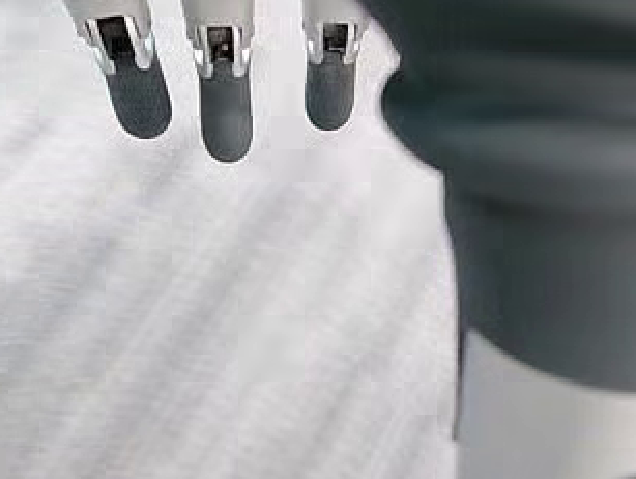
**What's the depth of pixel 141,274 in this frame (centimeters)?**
53.8

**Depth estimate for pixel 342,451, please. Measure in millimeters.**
634

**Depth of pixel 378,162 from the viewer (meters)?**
0.690

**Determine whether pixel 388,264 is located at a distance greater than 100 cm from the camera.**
no

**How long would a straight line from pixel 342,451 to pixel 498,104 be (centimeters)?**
61.8

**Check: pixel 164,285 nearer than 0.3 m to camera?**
no

